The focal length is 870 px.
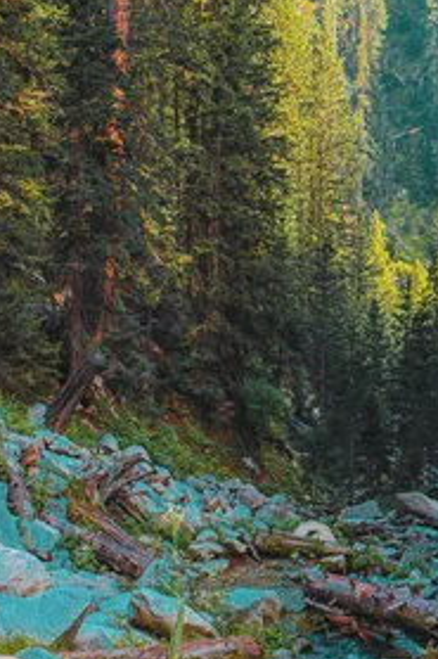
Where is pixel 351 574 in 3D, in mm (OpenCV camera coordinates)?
(2113, 3820, 14149)

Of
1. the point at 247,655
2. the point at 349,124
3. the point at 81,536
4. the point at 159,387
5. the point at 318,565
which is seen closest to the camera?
the point at 247,655

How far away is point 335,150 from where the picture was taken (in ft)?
187

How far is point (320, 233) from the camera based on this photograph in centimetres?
5032

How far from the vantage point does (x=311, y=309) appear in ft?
136

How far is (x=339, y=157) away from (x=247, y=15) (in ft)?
109

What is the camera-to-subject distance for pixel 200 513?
51.8 feet

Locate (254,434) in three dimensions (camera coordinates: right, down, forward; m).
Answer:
(1.06, 2.96, 25.58)

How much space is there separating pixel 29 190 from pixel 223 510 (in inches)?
273

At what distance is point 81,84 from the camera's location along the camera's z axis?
56.7 feet

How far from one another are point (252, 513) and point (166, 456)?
2.12 m

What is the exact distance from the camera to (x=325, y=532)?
1687 cm

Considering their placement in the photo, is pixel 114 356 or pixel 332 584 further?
pixel 114 356

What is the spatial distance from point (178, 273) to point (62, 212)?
351 centimetres

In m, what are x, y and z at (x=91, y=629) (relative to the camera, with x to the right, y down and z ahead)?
(-0.94, 2.23, 7.03)

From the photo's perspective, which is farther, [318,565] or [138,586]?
[318,565]

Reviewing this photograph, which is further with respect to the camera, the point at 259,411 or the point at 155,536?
the point at 259,411

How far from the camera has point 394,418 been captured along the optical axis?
40125mm

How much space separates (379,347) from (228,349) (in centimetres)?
1791

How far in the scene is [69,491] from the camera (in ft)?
36.7

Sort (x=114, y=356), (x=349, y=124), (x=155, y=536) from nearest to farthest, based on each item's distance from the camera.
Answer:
(x=155, y=536)
(x=114, y=356)
(x=349, y=124)

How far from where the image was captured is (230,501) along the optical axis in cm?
1846

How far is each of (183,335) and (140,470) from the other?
8512 millimetres
